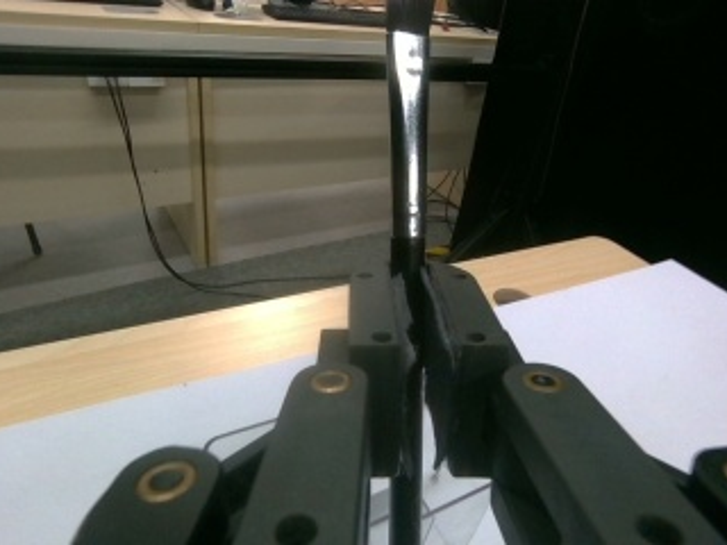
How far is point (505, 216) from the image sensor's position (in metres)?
1.586

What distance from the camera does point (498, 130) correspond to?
1.391 meters

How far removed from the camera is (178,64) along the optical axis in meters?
0.875

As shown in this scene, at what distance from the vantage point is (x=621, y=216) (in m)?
1.296

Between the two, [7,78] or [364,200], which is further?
[364,200]

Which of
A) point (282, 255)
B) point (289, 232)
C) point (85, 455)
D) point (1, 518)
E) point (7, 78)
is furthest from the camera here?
point (289, 232)

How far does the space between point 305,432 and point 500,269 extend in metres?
0.562

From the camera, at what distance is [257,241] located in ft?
6.006

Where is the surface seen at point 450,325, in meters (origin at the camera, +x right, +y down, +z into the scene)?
(0.015, 0.009, 0.083)

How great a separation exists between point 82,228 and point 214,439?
1.706 meters

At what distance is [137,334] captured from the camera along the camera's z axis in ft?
1.378

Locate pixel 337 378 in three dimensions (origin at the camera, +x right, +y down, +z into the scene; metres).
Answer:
(-0.004, 0.015, 0.071)

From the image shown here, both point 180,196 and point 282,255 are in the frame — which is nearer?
point 180,196

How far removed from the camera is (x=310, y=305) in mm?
485

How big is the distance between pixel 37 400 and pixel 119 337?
78 mm

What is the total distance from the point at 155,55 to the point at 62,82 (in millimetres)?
433

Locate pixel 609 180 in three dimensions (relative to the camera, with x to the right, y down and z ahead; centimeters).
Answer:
(65.5, -24.5, 130.7)

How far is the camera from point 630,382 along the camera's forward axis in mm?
426

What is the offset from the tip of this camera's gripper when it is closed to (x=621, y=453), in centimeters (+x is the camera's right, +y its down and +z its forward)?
(2.1, 1.4, -5.6)

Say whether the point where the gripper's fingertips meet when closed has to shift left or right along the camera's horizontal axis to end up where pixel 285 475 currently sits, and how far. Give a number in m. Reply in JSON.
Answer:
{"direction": "left", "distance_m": 0.018}

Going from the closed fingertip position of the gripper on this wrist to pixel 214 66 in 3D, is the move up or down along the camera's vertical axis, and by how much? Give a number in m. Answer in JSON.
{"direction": "up", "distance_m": 0.389}

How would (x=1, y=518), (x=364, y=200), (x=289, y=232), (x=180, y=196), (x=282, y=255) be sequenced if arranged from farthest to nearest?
(x=364, y=200), (x=289, y=232), (x=282, y=255), (x=180, y=196), (x=1, y=518)

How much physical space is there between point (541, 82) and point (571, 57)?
10.3 cm

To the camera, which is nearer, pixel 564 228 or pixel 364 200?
pixel 564 228

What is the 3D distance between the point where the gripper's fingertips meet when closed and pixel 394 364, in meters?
0.037

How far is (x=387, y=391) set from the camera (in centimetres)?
7.8

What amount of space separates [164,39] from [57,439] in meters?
1.091
